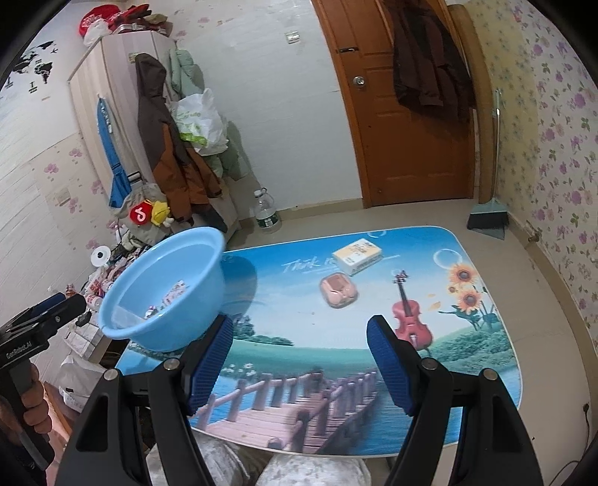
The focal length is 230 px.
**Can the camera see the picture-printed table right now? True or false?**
True

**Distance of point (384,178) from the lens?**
About 56.5 inches

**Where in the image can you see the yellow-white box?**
(358,254)

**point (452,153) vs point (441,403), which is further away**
Point (452,153)

